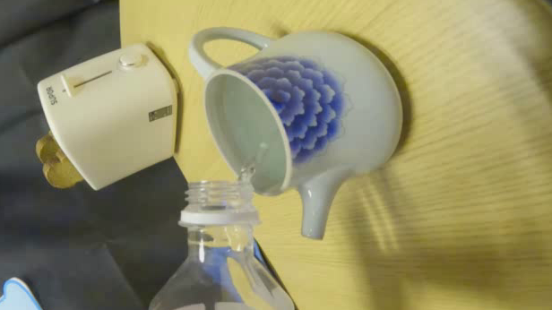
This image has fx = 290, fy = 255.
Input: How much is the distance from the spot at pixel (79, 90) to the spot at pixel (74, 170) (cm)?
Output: 15 centimeters.
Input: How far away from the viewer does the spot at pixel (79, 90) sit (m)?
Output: 0.25 meters.
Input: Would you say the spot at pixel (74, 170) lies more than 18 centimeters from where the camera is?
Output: Yes.
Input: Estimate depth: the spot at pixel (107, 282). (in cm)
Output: 37 centimeters.
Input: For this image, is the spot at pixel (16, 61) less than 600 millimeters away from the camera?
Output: Yes.
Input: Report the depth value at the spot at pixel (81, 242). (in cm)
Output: 38 centimeters.
